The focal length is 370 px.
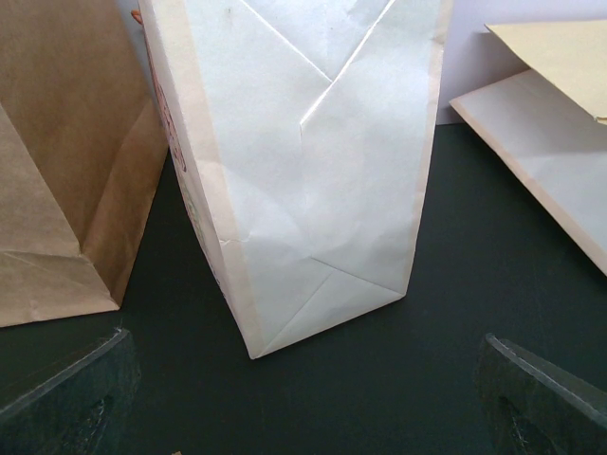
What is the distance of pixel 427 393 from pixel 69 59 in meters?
0.31

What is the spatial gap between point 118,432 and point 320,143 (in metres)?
0.12

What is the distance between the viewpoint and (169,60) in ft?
0.38

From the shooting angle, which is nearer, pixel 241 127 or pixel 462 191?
pixel 241 127

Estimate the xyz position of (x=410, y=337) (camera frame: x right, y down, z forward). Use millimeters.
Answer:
(65, 66, 229)

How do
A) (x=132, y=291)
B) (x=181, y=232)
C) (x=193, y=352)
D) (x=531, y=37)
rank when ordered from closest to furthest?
(x=193, y=352), (x=132, y=291), (x=181, y=232), (x=531, y=37)

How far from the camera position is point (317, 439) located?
0.19 m

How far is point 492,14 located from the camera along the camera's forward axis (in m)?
0.40

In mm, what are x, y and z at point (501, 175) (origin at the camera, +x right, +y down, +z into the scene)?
(188, -52, 354)

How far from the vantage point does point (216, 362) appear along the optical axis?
0.23 m

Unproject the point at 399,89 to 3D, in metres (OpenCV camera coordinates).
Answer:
(0.040, -0.059, 0.155)

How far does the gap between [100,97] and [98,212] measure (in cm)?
9.9

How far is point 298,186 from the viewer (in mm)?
162

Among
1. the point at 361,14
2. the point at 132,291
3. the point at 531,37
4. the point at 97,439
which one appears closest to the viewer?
the point at 97,439

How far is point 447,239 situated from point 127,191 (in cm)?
26.4

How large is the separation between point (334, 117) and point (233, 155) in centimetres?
4.3

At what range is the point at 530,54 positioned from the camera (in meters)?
0.33

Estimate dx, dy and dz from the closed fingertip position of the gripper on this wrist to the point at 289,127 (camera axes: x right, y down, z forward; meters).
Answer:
(-0.006, -0.073, 0.050)

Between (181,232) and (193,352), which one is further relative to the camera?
(181,232)

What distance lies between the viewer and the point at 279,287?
0.630 feet

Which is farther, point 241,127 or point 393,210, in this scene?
point 393,210

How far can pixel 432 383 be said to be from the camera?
205 mm

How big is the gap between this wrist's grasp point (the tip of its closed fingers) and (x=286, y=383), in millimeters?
130

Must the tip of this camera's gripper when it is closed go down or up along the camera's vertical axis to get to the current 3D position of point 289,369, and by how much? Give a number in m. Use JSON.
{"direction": "down", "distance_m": 0.049}

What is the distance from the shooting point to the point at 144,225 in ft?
1.10

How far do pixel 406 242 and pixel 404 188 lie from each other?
3.9cm

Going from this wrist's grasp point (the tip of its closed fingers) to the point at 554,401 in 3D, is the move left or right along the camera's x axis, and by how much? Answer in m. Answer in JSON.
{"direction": "right", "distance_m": 0.044}
